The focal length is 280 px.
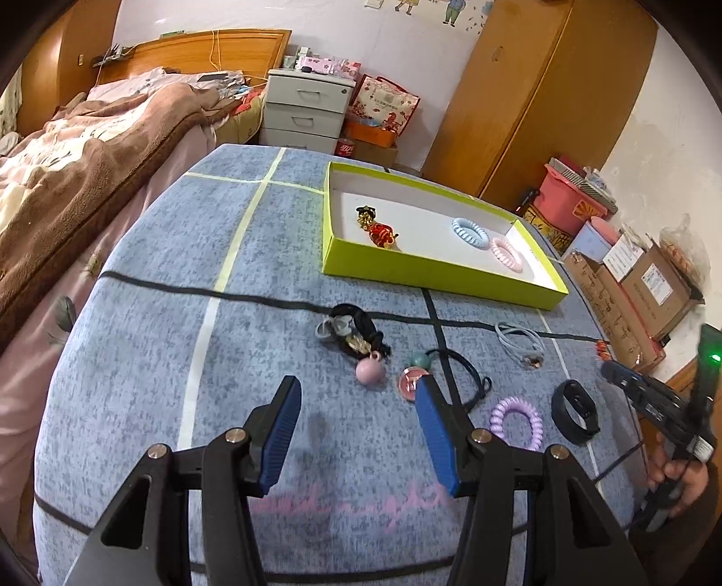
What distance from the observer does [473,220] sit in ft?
1.113

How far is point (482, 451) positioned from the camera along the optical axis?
0.067 metres

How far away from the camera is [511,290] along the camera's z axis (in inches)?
9.23

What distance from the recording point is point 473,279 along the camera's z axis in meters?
0.217

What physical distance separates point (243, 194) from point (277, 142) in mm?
1146

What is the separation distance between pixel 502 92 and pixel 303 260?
1.273m

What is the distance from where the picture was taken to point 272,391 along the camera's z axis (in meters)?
0.137

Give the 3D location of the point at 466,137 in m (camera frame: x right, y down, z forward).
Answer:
(0.544, -0.858, 1.107)

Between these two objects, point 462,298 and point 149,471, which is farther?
point 462,298

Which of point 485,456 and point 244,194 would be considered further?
point 244,194

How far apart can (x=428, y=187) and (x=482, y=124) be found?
1.080 metres

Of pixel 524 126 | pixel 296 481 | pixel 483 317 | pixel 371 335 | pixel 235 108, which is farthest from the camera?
pixel 235 108

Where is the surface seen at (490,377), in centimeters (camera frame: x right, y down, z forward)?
(9.8, 4.9, 18.3)

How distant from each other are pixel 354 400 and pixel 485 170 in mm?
1161

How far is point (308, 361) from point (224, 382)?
0.162 feet

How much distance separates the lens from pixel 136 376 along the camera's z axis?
0.365ft

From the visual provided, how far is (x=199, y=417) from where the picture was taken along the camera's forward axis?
0.114m

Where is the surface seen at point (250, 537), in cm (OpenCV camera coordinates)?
(-2.3, 5.0, 4.2)

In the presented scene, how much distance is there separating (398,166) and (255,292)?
1.816 metres

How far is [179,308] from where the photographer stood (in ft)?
0.481

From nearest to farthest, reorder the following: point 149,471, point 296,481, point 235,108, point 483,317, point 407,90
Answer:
point 149,471, point 296,481, point 483,317, point 235,108, point 407,90

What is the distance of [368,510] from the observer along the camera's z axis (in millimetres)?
107

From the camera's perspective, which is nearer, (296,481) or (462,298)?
(296,481)
